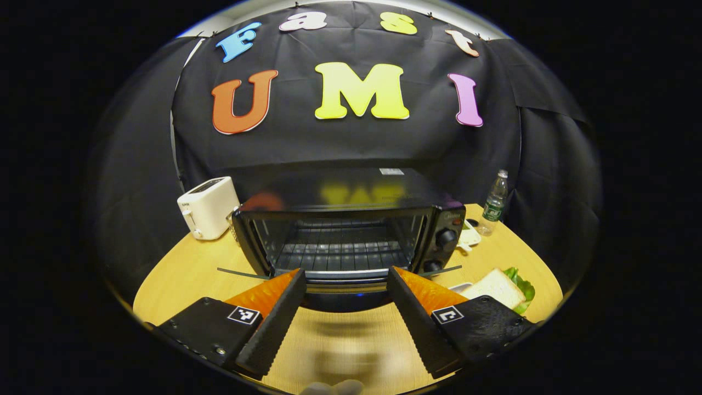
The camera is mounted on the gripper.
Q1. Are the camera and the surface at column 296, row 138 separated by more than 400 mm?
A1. yes

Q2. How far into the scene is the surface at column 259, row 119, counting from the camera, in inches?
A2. Estimated at 19.5 in.

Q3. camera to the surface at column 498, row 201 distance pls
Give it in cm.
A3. About 33.0 cm from the camera.

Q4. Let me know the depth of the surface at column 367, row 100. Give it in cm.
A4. Close to 50.7 cm.

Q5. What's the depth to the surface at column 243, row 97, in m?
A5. The depth is 0.458 m.

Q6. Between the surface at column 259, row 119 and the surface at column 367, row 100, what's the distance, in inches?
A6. 15.2 in

